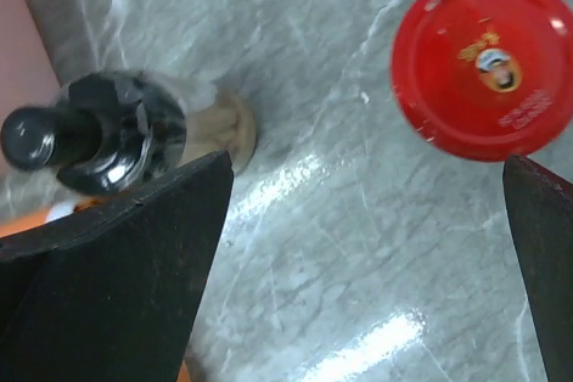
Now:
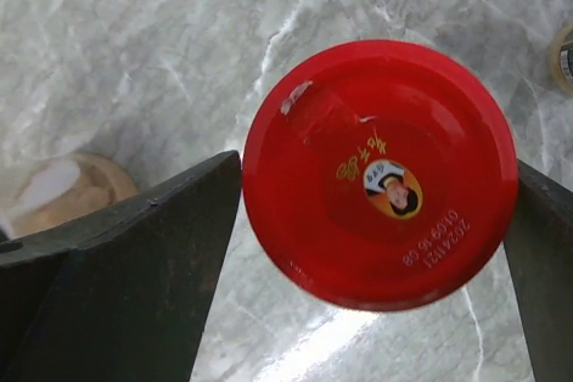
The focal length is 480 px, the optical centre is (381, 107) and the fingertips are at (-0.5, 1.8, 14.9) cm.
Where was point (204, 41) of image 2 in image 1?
[325, 7]
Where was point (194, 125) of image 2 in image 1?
[306, 74]
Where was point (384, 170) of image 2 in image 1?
[493, 56]
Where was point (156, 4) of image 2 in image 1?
out of view
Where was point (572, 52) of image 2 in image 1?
out of view
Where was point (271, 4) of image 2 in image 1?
out of view
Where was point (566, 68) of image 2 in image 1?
out of view
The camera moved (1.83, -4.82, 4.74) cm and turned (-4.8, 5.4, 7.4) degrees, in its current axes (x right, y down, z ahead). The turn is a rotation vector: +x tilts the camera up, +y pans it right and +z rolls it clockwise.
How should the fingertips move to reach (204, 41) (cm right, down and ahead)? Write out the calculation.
Same point in image 1: (325, 7)
Lens distortion: small
Corrected for the turn = (325, 7) rotated by (4.8, -5.4, -7.4) degrees = (261, -26)
Parallax in y = -26 − 41 = -67 px
Pixels from centre = -26 − 107 = -133 px
Depth = (focal length × move down − pixels from centre × move ahead) ÷ parallax = (480 × (-4.82) − (-133) × 4.74) ÷ (-67) = (-2313.6 − (-630.42)) ÷ (-67) = -1683.18 ÷ (-67) = 25.1 cm
Right of the camera = (x − centre x) × depth ÷ focal length = (204 − 381) × 25.1 ÷ 480 = -9.3 cm
Down from the camera = (y − centre y) × depth ÷ focal length = (41 − 107) × 25.1 ÷ 480 = -3.5 cm
Offset = (right, down, depth) − fingertips = (-9.3, -3.5, 25.1) − (-0.5, 1.8, 14.9) = (-8.8, -5.3, 10.2) cm
Between the fingers? no
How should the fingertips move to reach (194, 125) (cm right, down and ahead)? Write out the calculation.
Same point in image 1: (306, 74)
Lens distortion: small
Corrected for the turn = (306, 74) rotated by (4.8, -5.4, -7.4) degrees = (252, 46)
Parallax in y = 46 − 125 = -79 px
Pixels from centre = 46 − 107 = -61 px
Depth = (focal length × move down − pixels from centre × move ahead) ÷ parallax = (480 × (-4.82) − (-61) × 4.74) ÷ (-79) = (-2313.6 − (-289.14)) ÷ (-79) = -2024.46 ÷ (-79) = 25.6 cm
Right of the camera = (x − centre x) × depth ÷ focal length = (194 − 381) × 25.6 ÷ 480 = -10.0 cm
Down from the camera = (y − centre y) × depth ÷ focal length = (125 − 107) × 25.6 ÷ 480 = 1.0 cm
Offset = (right, down, depth) − fingertips = (-10.0, 1.0, 25.6) − (-0.5, 1.8, 14.9) = (-9.5, -0.8, 10.7) cm
Between the fingers? no
